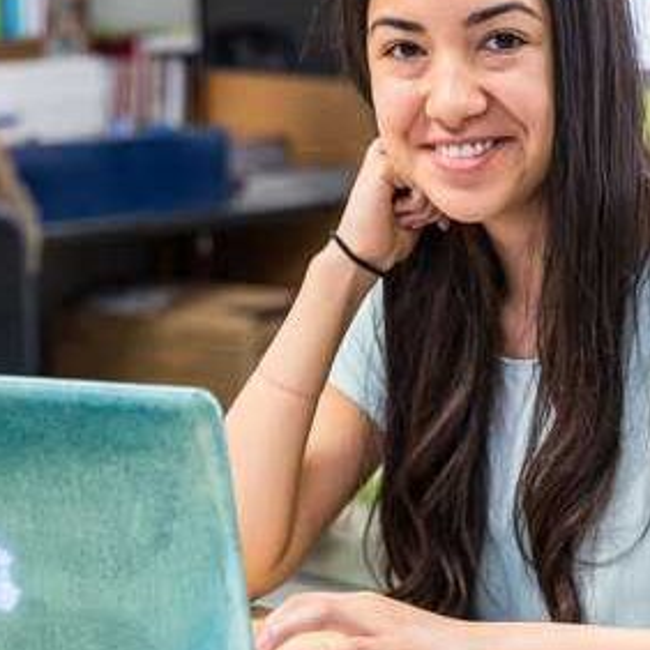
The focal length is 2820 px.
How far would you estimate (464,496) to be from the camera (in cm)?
204

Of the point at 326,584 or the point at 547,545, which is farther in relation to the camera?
the point at 326,584

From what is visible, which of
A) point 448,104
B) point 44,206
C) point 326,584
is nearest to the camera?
point 448,104

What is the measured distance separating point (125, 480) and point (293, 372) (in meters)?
0.56

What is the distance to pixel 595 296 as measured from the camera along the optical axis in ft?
6.47

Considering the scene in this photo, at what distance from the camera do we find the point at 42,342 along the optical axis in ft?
19.4

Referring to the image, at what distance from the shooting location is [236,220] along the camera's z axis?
5471 millimetres

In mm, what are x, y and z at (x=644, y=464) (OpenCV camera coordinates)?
(222, 97, 1959)

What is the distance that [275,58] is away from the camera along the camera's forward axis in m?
5.89

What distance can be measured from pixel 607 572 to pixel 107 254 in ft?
13.6

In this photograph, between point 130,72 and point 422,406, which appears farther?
point 130,72

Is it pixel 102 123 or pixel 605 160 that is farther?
pixel 102 123

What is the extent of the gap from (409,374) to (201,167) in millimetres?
3426

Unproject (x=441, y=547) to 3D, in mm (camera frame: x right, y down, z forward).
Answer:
(84, 161, 2043)

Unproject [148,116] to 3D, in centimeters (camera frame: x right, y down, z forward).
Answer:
(-39, -46, 627)

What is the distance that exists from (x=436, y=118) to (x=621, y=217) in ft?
0.50

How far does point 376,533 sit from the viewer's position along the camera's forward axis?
7.05 feet

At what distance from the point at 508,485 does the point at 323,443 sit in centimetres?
18

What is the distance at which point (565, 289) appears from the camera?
6.51ft

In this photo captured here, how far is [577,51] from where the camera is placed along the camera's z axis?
1947 millimetres

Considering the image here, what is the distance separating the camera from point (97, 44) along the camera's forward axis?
6.43m

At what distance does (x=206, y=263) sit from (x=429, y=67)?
13.7ft

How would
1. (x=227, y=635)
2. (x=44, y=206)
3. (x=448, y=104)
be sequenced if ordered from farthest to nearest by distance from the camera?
(x=44, y=206)
(x=448, y=104)
(x=227, y=635)
